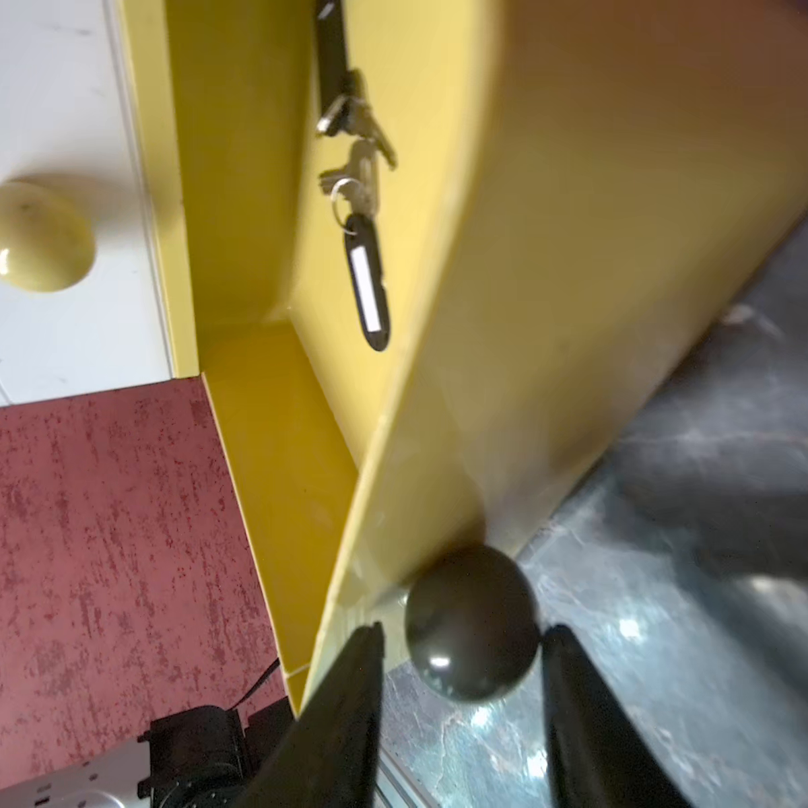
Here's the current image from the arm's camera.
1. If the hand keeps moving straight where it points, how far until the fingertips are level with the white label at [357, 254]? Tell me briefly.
11 cm in the pointing direction.
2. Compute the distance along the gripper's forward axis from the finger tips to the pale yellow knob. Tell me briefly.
7 cm.
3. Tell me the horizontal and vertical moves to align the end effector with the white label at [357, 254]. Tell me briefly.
You'd go 4 cm to the left and 6 cm up.
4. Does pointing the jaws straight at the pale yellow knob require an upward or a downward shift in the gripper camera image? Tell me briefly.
Camera frame says up.
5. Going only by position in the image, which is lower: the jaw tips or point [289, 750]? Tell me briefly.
Point [289, 750] is lower in the image.
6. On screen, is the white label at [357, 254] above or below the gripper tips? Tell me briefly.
In the 2D image, the white label at [357, 254] is above the gripper tips.
